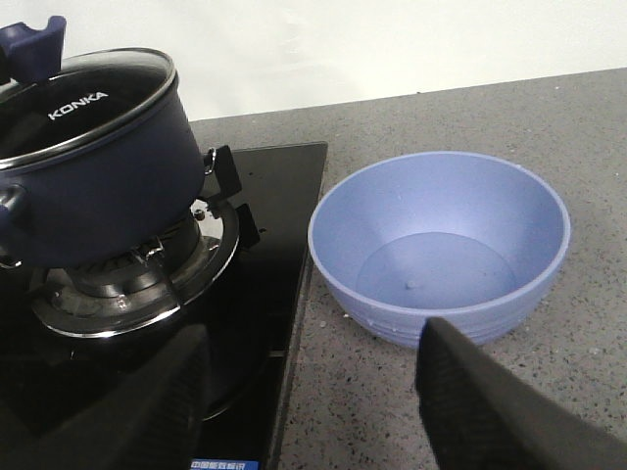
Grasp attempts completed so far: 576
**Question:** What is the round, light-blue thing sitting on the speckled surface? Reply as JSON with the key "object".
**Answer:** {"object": "bowl"}

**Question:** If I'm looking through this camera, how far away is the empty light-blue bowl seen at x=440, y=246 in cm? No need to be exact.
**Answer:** 36cm

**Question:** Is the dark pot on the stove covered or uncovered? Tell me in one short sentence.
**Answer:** The pot is covered with a lid.

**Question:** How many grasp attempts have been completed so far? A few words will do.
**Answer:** 576 grasp attempts

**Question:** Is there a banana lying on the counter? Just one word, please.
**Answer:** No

